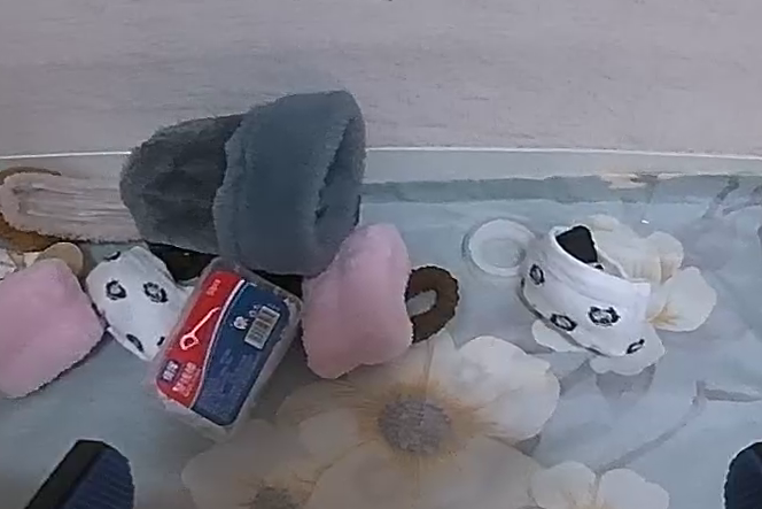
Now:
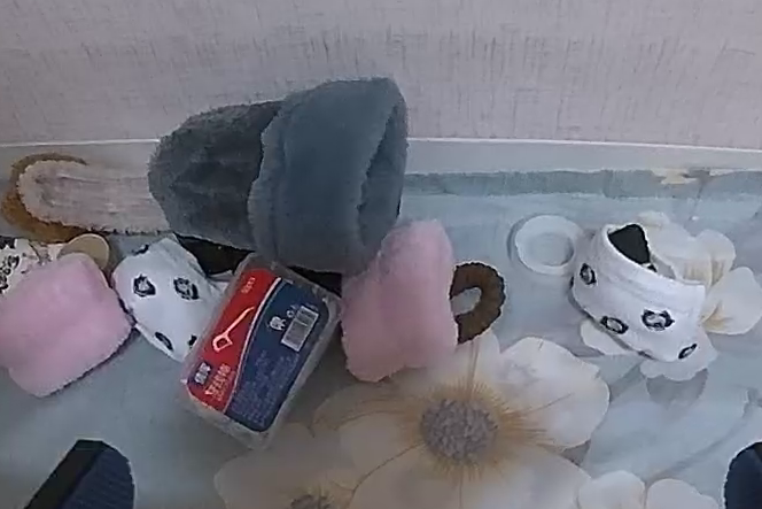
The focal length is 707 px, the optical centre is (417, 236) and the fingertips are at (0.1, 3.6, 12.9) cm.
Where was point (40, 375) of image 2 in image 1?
[17, 376]
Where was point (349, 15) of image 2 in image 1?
[300, 27]
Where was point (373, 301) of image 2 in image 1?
[331, 302]
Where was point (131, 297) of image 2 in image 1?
[103, 300]
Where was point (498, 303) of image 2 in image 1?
[453, 304]
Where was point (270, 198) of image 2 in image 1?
[232, 204]
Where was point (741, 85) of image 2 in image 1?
[682, 87]
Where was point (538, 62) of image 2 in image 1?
[485, 70]
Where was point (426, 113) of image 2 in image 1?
[380, 122]
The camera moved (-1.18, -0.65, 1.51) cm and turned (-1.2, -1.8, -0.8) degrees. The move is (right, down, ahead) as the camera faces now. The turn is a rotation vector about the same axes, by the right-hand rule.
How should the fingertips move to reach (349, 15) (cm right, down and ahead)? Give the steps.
Same point in image 1: (300, 27)
Lens distortion: too large to triangulate
Depth by eye ≈ 29.6 cm
Right of the camera ≈ -3.0 cm
Down from the camera ≈ -9.6 cm
From the fingertips = (right, down, depth) - fingertips = (-3.0, -9.6, 29.6) - (0.1, 3.6, 12.9) = (-3.1, -13.2, 16.7) cm
If I closed now, would that point be between the fingertips? no
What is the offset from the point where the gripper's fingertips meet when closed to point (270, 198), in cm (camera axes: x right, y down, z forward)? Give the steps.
Same point in image 1: (232, 204)
Lens distortion: too large to triangulate
Depth by eye ≈ 29.6 cm
Right of the camera = (x - centre x) × depth / focal length = (270 - 417) × 29.6 / 707 = -6.2 cm
Down from the camera = (y - centre y) × depth / focal length = (198 - 236) × 29.6 / 707 = -1.6 cm
From the fingertips = (right, down, depth) - fingertips = (-6.2, -1.6, 29.6) - (0.1, 3.6, 12.9) = (-6.3, -5.2, 16.7) cm
If I closed now, would that point be between the fingertips? no
